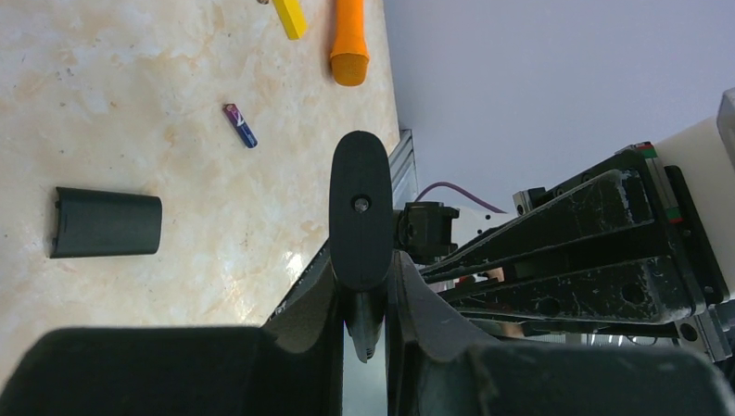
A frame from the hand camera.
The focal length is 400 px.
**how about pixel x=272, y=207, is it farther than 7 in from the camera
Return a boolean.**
true

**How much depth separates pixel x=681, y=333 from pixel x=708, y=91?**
about 19 in

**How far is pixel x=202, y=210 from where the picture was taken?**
about 13 in

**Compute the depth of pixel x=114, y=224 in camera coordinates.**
about 10 in

